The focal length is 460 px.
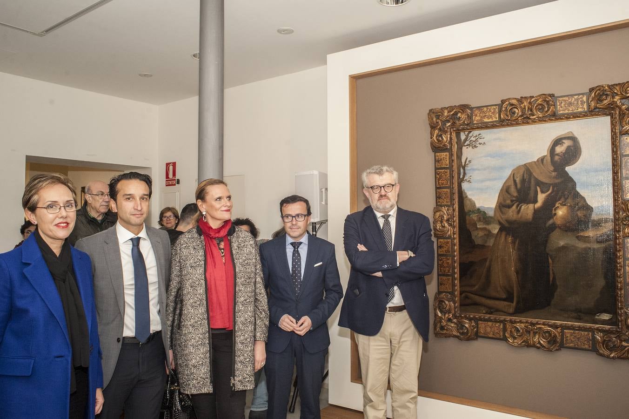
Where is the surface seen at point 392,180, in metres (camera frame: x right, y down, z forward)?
(0.58, -0.21, 3.45)

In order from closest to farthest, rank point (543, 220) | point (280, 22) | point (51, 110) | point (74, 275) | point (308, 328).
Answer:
point (74, 275) → point (308, 328) → point (543, 220) → point (280, 22) → point (51, 110)

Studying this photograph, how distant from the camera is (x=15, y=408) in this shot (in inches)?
75.3

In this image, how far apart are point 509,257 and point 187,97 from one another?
525 centimetres

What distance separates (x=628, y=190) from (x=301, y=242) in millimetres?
2378

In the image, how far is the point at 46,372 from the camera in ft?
6.39

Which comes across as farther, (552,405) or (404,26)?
(404,26)

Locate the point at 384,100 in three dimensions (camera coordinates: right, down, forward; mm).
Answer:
(667, -1039, 4406)

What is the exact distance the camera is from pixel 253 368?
2.68 meters

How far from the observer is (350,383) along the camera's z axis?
440 centimetres

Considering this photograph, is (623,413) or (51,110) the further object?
(51,110)

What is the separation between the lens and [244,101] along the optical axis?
6402mm

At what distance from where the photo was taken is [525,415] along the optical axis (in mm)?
3633

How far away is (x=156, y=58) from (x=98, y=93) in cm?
187

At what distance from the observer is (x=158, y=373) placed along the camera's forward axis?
2.49 m

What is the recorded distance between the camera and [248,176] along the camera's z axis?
6324mm

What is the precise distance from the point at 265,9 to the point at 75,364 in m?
3.29

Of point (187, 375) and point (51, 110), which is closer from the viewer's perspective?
point (187, 375)

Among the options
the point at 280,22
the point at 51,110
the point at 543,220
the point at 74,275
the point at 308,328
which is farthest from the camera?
the point at 51,110

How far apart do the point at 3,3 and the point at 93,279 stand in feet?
10.3

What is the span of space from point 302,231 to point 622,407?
2.64 meters

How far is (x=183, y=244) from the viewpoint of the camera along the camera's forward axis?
268 centimetres

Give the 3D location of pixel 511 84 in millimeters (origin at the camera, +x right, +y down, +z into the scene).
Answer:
(1624, -1034, 3814)
